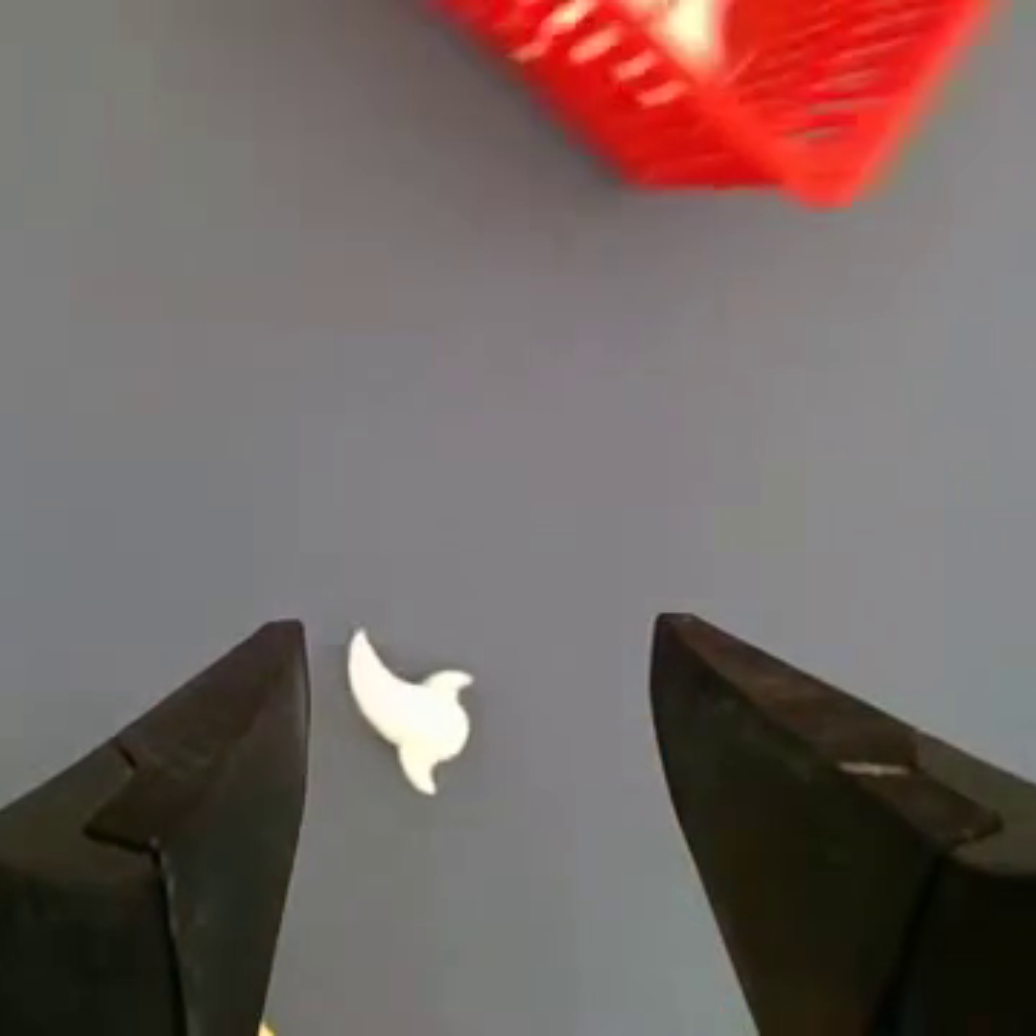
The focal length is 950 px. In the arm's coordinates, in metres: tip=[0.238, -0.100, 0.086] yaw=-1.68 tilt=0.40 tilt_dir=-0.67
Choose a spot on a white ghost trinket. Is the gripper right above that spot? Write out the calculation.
White ghost trinket: pixel (412, 715)
Spot straight below the gripper: (342, 596)
Error right in the picture ≈ 0.015 m
Error up in the picture ≈ -0.025 m
Picture right, in the arm's axes = (cos(yaw), sin(yaw)) = (cos(-1.68), sin(-1.68)) = (-0.109, -0.994)
Picture up, in the arm's axes = (-sin(yaw), cos(yaw)) = (0.994, -0.109)
Move = error right × picture right + error up × picture up = 0.015 × (-0.109, -0.994) + (-0.025) × (0.994, -0.109) = (-0.026, -0.012) m
Goal = tip + move = (0.238, -0.100) + (-0.026, -0.012) = (0.212, -0.112) m
Length of the move = √((-0.026)² + (-0.012)²) = 0.029 m
Lined up (within 0.02 m)? 0.029 ≥ 0.02, so no
